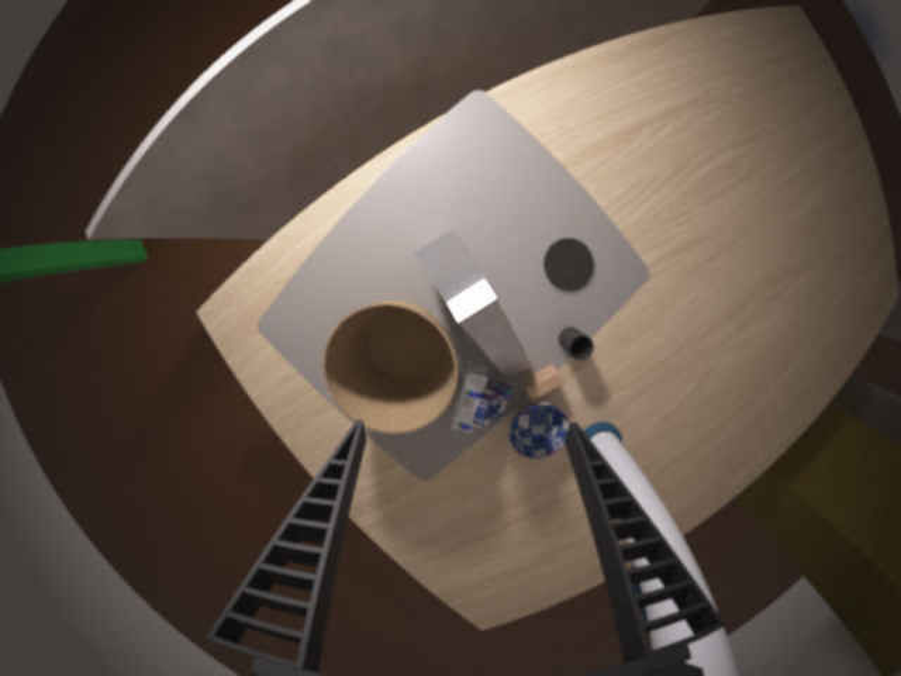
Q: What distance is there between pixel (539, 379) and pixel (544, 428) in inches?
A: 4
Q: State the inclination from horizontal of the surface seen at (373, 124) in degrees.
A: 90
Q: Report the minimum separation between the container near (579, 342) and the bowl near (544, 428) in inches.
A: 3
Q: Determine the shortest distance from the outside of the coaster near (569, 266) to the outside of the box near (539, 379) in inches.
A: 5
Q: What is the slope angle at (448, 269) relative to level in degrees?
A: 0
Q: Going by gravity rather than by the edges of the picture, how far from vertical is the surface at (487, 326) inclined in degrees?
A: 41
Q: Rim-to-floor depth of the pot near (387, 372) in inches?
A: 6
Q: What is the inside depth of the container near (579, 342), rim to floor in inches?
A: 2
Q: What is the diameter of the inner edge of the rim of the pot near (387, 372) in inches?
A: 7
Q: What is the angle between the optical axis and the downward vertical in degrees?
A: 13
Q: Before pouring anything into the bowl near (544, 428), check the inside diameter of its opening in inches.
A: 4
